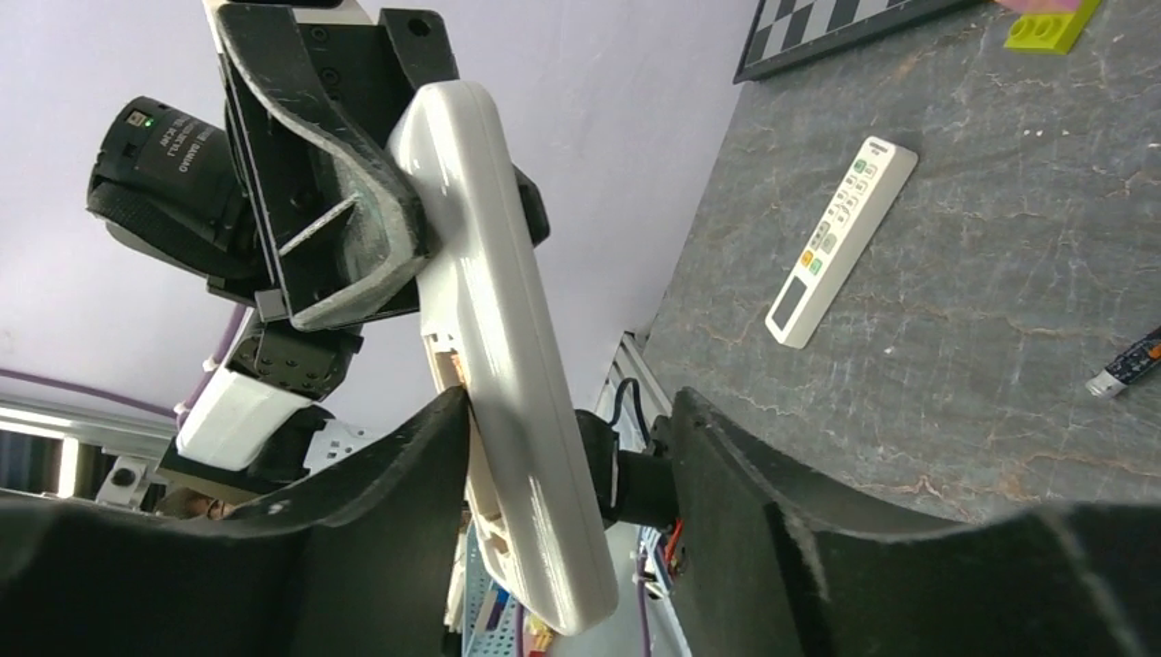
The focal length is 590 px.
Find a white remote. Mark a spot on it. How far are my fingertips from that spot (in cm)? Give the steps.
Where the fingertips would meet: pixel (571, 397), depth ≈ 15.0 cm
White remote: pixel (881, 170), depth ≈ 36.7 cm
Forward = object depth − fingertip depth = 36.7 − 15.0 = 21.7 cm
Right of the fingertips ≈ 19.1 cm
Down from the fingertips ≈ -11.7 cm
Total distance = √(forward² + right² + down²) = √(21.7² + 19.1² + (-11.7)²) = 31.2 cm
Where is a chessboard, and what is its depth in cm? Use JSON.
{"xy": [804, 28], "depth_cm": 50.0}
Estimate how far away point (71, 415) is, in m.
0.74
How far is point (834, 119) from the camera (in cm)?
46.2
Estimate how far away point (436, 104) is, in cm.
12.5
